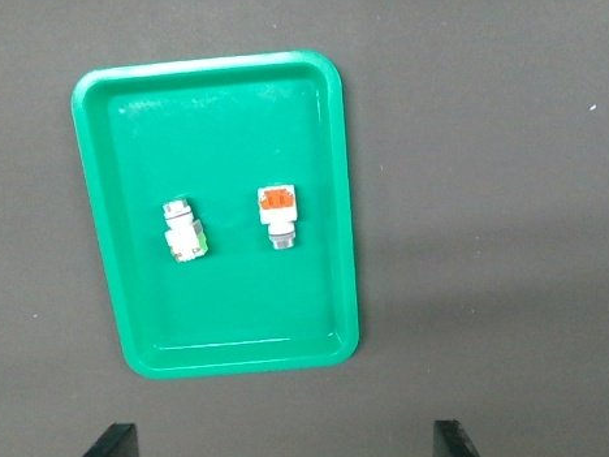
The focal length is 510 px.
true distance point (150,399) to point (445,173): 433mm
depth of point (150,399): 601mm
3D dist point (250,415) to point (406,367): 199mm
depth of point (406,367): 586mm
